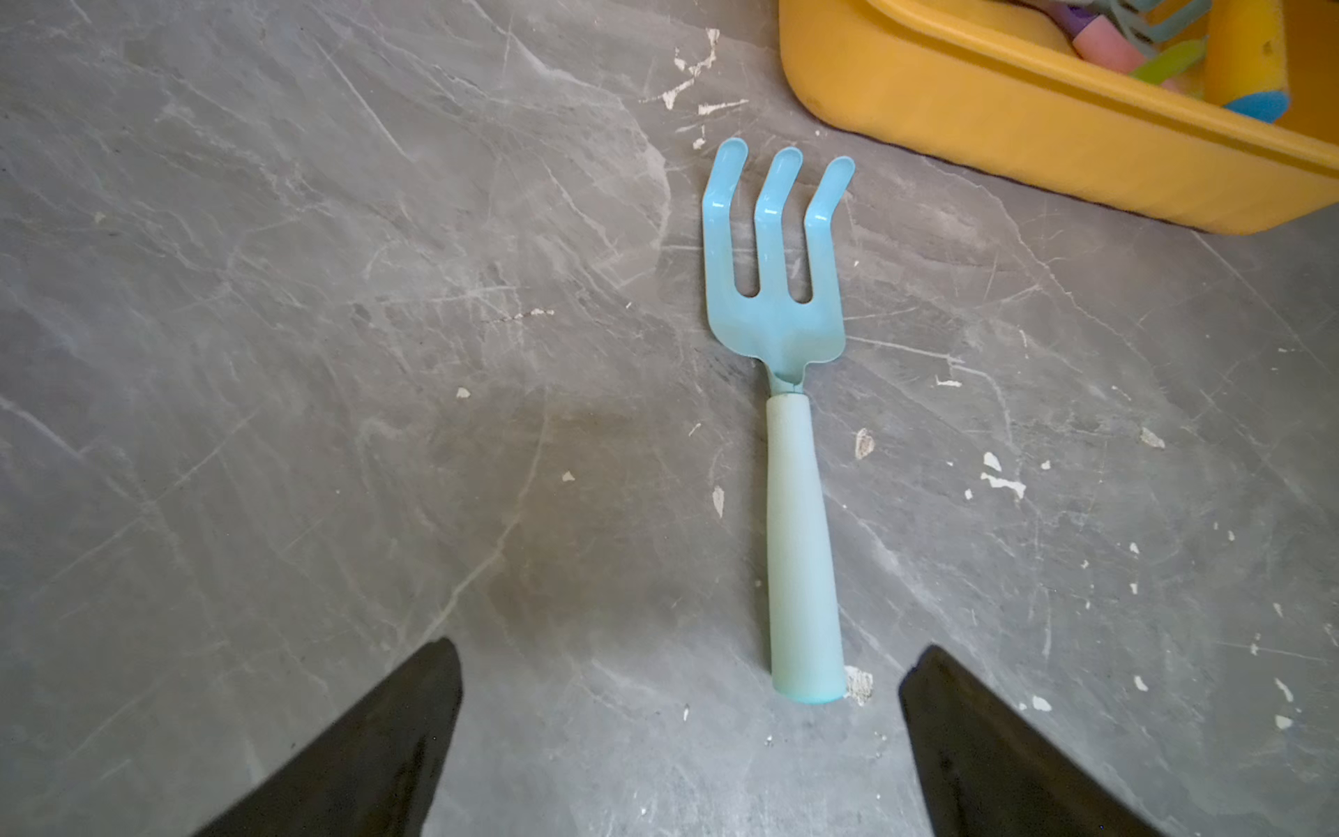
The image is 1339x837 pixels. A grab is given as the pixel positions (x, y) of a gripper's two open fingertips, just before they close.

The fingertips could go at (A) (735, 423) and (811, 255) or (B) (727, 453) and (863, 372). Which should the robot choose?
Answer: B

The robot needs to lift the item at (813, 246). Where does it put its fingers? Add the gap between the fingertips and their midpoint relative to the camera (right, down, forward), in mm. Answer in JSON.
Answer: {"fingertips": [[735, 400], [818, 409]], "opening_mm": 38, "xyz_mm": [44, 0, 198]}

